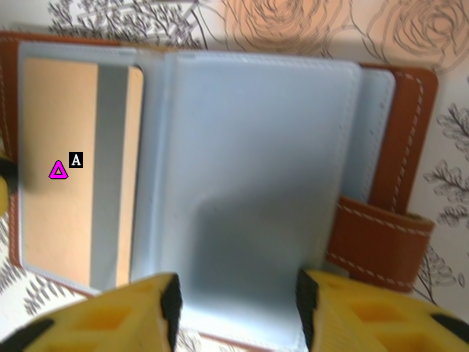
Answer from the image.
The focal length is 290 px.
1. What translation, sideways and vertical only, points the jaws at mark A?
You point straight at mark A after moving 0.070m to the left and 0.028m up.
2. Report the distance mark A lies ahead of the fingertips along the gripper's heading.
The forward distance from the fingertips along the gripper's axis to mark A is 0.032m.
